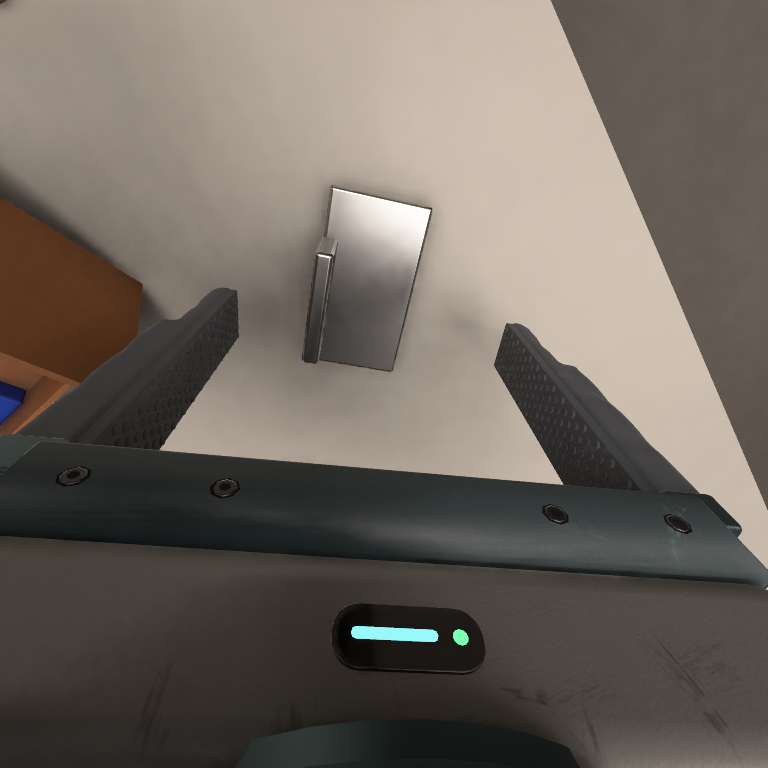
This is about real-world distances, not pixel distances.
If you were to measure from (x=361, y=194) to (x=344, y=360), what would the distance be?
0.09 meters

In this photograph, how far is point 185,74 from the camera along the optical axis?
0.18m

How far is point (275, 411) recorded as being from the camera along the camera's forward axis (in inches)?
10.71

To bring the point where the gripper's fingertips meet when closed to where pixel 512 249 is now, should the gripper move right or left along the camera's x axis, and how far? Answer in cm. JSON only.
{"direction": "right", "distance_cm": 7.5}

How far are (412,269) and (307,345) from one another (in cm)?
7.4

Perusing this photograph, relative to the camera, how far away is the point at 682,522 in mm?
79

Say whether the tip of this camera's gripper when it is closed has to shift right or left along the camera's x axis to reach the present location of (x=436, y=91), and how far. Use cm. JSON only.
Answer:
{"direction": "right", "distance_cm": 3.0}

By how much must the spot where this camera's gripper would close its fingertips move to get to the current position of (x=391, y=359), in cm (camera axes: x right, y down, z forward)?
(1.0, 1.2, 4.2)

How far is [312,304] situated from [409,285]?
67 mm

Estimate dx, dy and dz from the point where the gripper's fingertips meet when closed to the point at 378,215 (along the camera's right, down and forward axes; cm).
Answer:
(0.3, -5.7, 0.2)

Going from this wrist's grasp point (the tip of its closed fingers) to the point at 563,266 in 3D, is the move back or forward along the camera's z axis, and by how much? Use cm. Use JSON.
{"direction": "forward", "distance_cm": 2.7}

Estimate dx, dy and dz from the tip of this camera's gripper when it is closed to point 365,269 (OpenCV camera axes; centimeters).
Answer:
(-0.4, -3.4, 1.5)

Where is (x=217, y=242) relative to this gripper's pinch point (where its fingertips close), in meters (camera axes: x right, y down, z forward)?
(-0.082, -0.047, 0.013)

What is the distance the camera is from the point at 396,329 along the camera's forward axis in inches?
9.42

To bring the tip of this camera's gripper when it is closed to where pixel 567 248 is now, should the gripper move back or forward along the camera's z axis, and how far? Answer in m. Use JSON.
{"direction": "forward", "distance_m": 0.023}

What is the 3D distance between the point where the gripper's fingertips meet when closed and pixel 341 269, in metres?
0.04

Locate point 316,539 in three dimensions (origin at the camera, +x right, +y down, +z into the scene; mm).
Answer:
(-10, 24, 64)

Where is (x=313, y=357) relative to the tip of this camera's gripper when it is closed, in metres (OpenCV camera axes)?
(-0.027, 0.014, -0.013)

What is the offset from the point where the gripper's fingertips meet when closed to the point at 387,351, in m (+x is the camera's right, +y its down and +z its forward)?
(0.008, 0.008, 0.039)

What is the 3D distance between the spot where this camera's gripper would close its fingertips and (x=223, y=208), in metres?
0.10
